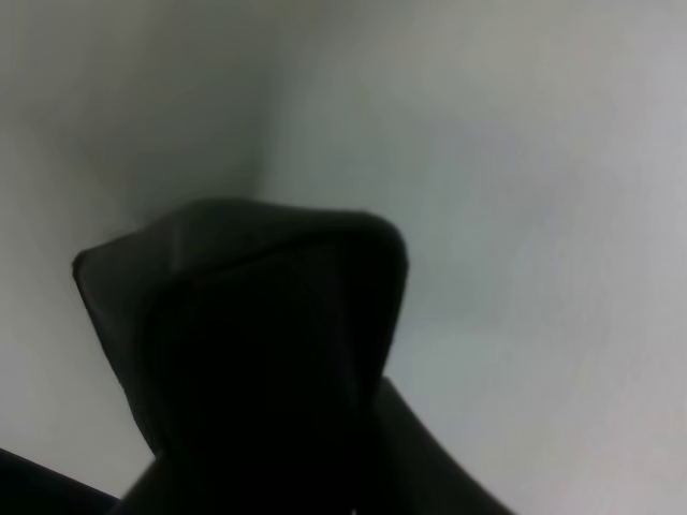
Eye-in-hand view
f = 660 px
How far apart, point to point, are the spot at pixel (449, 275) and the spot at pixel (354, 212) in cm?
4

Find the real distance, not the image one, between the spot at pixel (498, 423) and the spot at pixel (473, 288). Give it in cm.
6

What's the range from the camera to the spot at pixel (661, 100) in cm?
16

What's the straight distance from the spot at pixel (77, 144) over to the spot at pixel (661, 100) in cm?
18

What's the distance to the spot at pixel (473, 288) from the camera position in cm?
21

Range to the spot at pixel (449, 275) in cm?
21

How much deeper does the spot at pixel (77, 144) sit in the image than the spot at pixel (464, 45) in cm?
6

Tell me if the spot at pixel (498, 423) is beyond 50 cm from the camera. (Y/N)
N.

